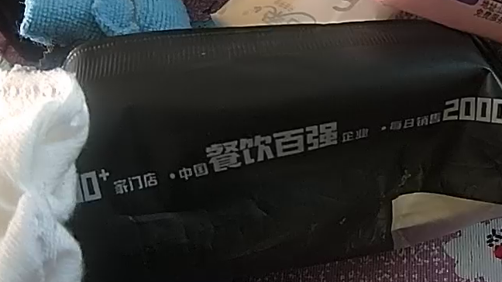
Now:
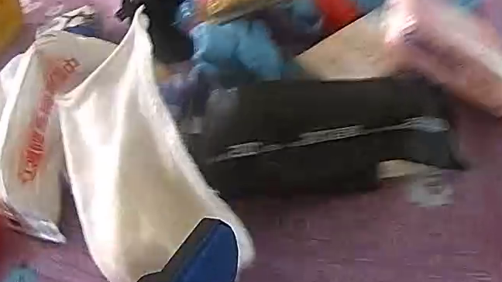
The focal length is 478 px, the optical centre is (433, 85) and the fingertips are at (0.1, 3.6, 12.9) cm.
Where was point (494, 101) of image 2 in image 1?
out of view
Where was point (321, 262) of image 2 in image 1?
out of view
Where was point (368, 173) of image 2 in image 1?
[371, 224]
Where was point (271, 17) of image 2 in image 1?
out of view
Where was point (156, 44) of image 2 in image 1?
[12, 33]
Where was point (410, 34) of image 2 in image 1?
out of view
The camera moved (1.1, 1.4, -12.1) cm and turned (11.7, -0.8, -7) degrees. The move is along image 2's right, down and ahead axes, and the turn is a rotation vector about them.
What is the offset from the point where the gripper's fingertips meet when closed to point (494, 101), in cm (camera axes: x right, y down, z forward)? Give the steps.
In image 1: out of view, so can't triangulate
Depth ≈ 24.6 cm
Right of the camera = (x - centre x) · depth / focal length = (494 - 433) · 24.6 / 478 = 3.1 cm
Down from the camera = (y - centre y) · depth / focal length = (101 - 85) · 24.6 / 478 = 0.8 cm
From the fingertips = (right, down, depth) - fingertips = (3.1, 0.8, 24.6) - (0.1, 3.6, 12.9) = (3.0, -2.8, 11.7) cm
Between the fingers? no
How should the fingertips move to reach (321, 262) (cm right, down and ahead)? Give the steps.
In image 1: out of view, so can't triangulate
Depth ≈ 18.8 cm
Right of the camera ≈ -4.7 cm
Down from the camera ≈ 7.5 cm
From the fingertips = (right, down, depth) - fingertips = (-4.7, 7.5, 18.8) - (0.1, 3.6, 12.9) = (-4.8, 3.9, 5.9) cm
Between the fingers? no
